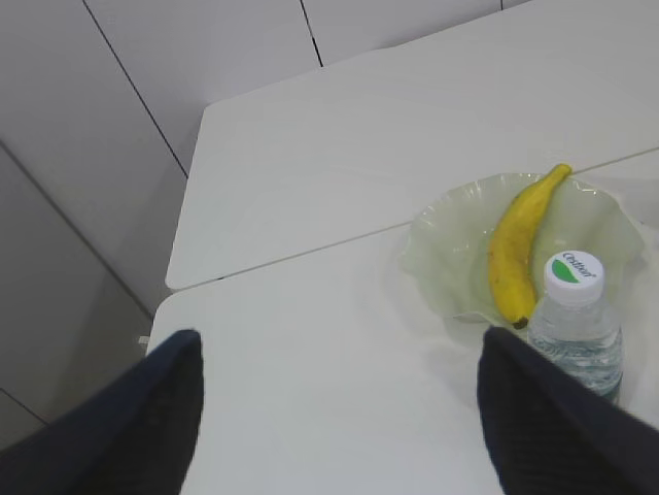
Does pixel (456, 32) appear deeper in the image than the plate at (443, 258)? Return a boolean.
true
